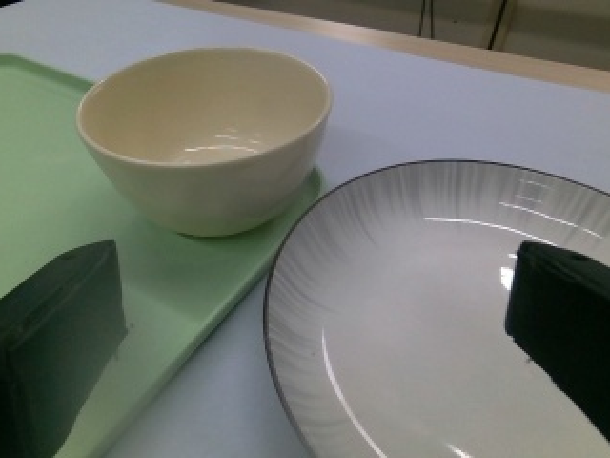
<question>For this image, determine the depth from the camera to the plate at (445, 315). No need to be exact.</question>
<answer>Looking through the camera, the plate at (445, 315) is about 7 inches away.</answer>
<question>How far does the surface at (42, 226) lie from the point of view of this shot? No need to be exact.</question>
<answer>The camera sees the surface at (42, 226) at a depth of 9 inches.</answer>
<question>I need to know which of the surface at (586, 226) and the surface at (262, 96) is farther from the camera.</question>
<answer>Of the surface at (586, 226) and the surface at (262, 96), the one farther from the camera is the surface at (262, 96).</answer>
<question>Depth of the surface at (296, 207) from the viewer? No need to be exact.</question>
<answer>The surface at (296, 207) sits 9 inches from the camera.</answer>
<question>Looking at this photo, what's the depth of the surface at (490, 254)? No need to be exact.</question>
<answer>From the viewpoint of this photo, the surface at (490, 254) is 8 inches away.</answer>
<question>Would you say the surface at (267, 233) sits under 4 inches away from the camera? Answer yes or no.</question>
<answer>No.</answer>
